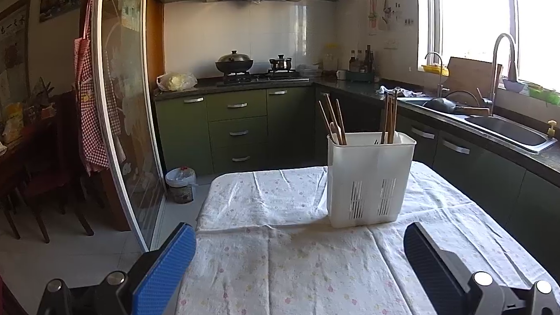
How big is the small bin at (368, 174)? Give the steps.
True size ≈ 16.1 cm
Opposite edges: (371, 133), (371, 223)
Size in pixels = 223 − 133 = 90 px
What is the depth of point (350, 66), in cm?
204.9
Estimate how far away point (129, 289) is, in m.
0.060
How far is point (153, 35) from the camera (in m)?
1.642
